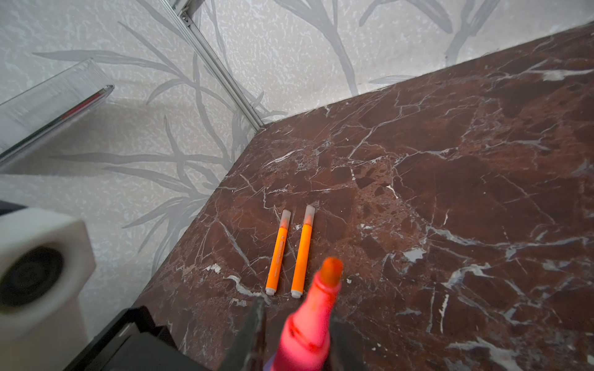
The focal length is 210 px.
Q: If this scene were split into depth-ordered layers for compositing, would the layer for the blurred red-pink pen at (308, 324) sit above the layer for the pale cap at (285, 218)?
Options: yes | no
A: yes
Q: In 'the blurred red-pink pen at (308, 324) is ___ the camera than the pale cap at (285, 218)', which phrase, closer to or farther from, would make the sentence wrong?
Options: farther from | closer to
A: farther from
